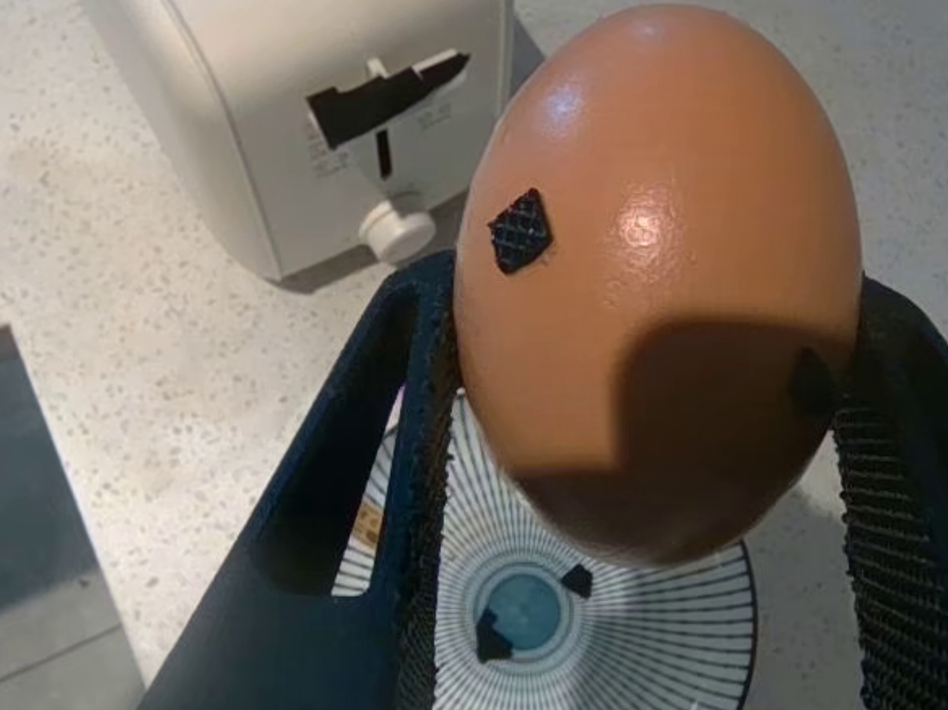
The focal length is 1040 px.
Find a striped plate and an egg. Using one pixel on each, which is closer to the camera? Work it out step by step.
Striped plate: pixel (558, 691), depth ≈ 42.0 cm
Egg: pixel (656, 168), depth ≈ 9.4 cm
Comparison: 9.4 < 42.0
Answer: egg
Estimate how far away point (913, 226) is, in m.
0.51
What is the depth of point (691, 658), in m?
0.42
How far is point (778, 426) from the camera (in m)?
0.10
